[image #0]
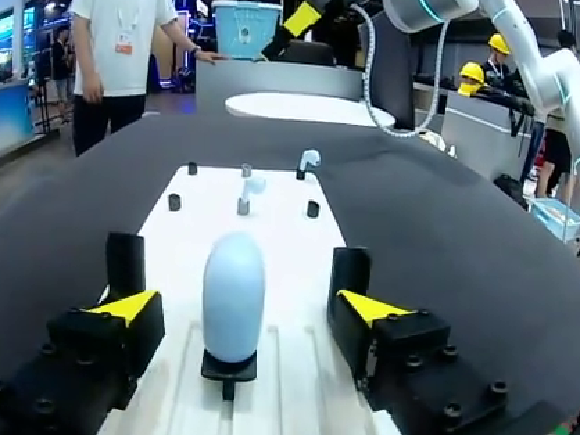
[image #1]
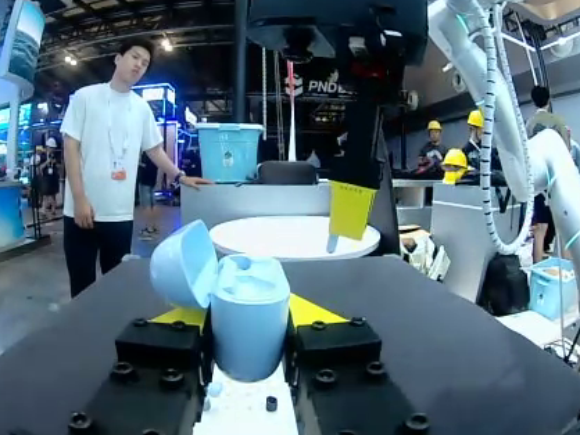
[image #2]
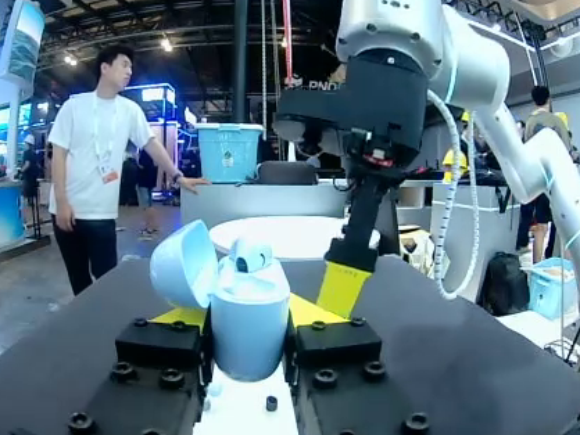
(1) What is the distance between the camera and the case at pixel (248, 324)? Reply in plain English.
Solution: It's 3.5 inches away.
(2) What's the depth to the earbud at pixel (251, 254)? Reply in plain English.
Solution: I'd estimate 4.0 inches.
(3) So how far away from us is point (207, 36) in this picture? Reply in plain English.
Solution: Around 188.2 inches.
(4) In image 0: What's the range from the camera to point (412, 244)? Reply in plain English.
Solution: Roughly 9.2 inches.
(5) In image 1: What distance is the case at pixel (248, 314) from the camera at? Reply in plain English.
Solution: It's 3.4 inches away.
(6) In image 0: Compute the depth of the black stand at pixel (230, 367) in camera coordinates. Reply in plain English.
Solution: Around 3.7 inches.
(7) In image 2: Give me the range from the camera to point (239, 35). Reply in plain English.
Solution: It's about 92.5 inches away.
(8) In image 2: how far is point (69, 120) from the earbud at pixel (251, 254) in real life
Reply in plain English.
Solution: Around 50.5 inches.
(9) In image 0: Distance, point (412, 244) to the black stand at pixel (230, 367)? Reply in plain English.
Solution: Best guess: 7.4 inches.
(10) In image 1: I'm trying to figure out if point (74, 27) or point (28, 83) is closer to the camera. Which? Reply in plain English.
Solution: Point (28, 83) is the nearer one.
